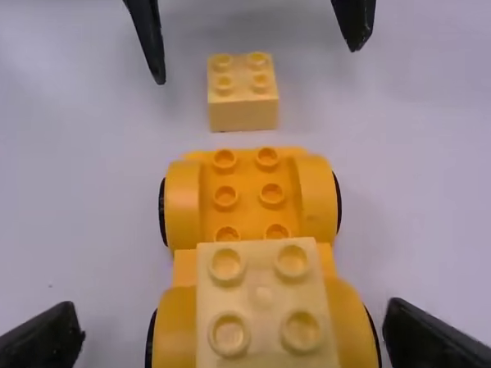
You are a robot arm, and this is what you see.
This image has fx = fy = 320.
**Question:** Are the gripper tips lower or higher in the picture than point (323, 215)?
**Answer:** Lower.

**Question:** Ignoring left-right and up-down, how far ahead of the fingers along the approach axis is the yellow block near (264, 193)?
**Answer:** 3.4 centimetres.

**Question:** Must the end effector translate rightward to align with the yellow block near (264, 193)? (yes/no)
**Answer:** Yes.

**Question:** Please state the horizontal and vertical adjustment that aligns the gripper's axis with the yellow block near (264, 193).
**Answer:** Right 1.1 centimetres; up 2.5 centimetres.

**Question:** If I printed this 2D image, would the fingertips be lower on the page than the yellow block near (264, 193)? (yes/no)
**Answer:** Yes.

